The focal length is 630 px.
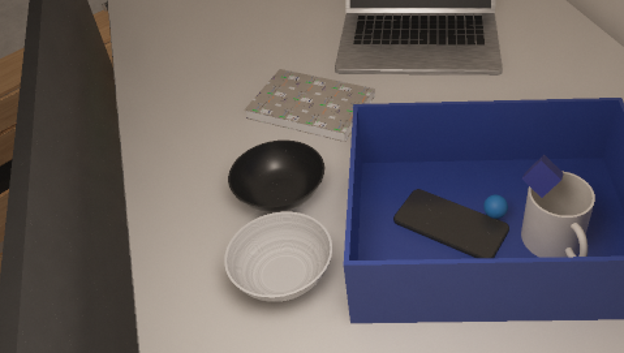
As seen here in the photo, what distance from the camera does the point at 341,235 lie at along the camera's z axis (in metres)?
0.925

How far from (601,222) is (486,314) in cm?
24.4

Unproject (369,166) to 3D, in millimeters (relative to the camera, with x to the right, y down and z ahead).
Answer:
(94, -17, 1017)

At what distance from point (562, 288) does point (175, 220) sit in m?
0.563

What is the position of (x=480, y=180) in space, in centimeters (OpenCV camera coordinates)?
(26.2, 0.6, 96.6)

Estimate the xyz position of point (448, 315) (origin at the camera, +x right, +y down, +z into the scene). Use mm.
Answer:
(173, 175, 792)

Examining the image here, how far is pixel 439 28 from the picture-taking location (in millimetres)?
1271

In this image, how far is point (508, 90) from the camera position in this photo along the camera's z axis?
1121mm

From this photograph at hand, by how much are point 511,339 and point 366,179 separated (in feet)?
1.108

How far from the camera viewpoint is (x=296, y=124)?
109.6 centimetres

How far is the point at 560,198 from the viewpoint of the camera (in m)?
0.868

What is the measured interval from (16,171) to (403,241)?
49.3 cm

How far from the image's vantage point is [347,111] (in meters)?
1.096

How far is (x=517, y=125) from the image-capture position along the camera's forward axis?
93.9 cm

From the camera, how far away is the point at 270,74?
1.233 meters

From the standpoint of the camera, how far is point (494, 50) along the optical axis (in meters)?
1.197
